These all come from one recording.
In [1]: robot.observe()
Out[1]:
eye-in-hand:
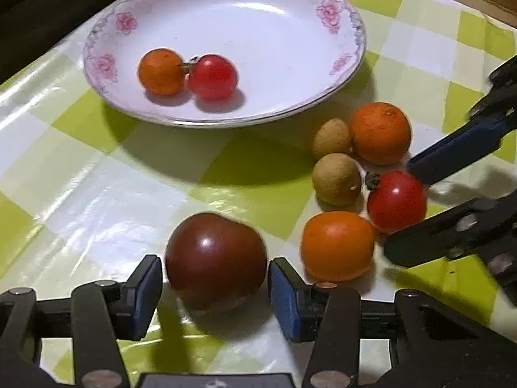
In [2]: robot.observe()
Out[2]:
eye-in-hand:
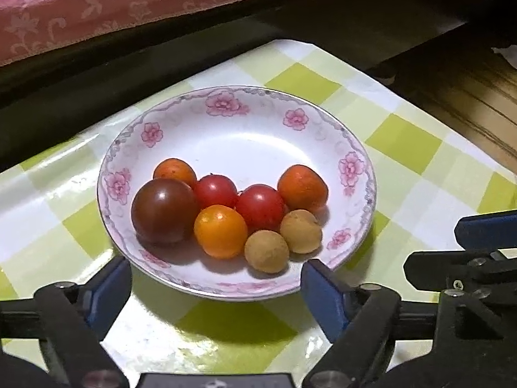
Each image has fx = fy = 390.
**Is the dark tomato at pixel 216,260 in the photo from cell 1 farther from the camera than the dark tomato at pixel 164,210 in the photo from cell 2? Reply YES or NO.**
NO.

